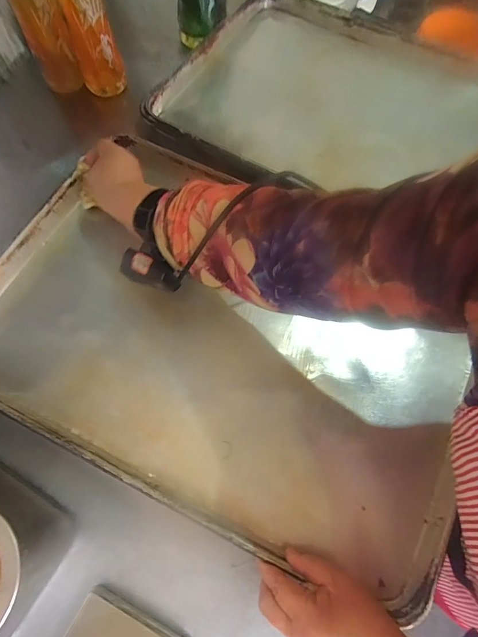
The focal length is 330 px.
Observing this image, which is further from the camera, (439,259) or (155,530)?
(155,530)

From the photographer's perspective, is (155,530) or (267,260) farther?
(155,530)

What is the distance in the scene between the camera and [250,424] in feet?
1.229

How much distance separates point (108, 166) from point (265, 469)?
40.3 centimetres

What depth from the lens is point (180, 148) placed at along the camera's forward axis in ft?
1.899

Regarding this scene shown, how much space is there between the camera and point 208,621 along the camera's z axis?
12.13 inches

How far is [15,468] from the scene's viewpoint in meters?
0.378

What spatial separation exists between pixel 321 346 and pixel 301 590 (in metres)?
0.257

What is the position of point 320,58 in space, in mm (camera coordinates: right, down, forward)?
(153, -474, 682)

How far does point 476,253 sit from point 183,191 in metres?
0.250

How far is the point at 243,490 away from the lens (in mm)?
343

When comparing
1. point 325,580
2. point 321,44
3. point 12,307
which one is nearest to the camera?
point 325,580

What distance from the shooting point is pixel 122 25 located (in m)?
0.715

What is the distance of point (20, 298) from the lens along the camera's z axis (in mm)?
421

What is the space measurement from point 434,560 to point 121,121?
827 millimetres

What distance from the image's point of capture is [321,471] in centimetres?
35.7

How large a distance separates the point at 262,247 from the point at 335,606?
31.2 cm

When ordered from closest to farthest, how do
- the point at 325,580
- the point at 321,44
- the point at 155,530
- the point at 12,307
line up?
the point at 325,580, the point at 155,530, the point at 12,307, the point at 321,44

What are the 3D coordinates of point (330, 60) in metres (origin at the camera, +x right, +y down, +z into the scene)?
(0.171, -0.471, 0.683)

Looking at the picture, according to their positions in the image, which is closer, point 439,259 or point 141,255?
point 439,259

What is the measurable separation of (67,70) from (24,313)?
0.430 m

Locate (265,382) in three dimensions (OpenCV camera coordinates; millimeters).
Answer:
(33, 85, 398)

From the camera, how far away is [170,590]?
1.042 feet
